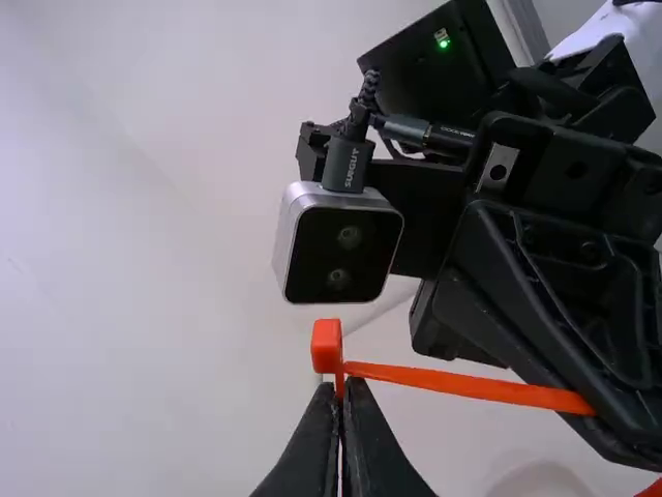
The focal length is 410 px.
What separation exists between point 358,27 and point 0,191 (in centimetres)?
66.1

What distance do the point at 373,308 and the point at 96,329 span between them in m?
0.685

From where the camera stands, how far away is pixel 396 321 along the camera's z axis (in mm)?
1003

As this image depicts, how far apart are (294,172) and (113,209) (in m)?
0.377

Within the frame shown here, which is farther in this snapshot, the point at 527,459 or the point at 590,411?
the point at 527,459

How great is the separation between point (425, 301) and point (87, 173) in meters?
0.681

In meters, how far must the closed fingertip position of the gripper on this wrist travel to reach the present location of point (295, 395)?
0.796

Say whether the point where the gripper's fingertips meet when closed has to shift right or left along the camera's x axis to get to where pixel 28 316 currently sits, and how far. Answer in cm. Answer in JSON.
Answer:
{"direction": "left", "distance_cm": 33.7}

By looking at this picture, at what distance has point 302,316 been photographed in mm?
1057

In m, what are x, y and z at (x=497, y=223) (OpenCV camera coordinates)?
(0.052, -0.010, 0.134)

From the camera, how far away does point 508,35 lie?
0.812m

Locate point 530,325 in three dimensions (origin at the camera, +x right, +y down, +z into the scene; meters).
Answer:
(0.053, 0.020, 0.112)

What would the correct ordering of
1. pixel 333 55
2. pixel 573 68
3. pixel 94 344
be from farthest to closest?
1. pixel 333 55
2. pixel 94 344
3. pixel 573 68

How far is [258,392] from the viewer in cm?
72.7

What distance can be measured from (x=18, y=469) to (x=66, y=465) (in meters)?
0.042

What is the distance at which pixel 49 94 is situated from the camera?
27.25 inches

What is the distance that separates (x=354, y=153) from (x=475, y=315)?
0.227 feet

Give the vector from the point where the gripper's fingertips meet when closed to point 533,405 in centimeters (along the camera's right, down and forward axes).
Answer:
(4.6, 0.2, 0.1)

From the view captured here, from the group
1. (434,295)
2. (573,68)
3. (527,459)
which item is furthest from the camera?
(527,459)

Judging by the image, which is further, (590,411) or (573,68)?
(573,68)

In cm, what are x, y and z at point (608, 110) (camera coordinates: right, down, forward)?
(14.3, -7.6, 21.3)

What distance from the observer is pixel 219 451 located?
1.852 ft

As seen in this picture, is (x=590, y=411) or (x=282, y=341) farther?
(x=282, y=341)

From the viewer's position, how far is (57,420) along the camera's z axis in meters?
0.397

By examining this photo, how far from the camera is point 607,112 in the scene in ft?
0.700

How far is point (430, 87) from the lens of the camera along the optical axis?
0.206 metres

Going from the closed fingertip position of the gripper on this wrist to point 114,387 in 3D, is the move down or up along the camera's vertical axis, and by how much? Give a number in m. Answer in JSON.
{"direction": "down", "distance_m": 0.126}
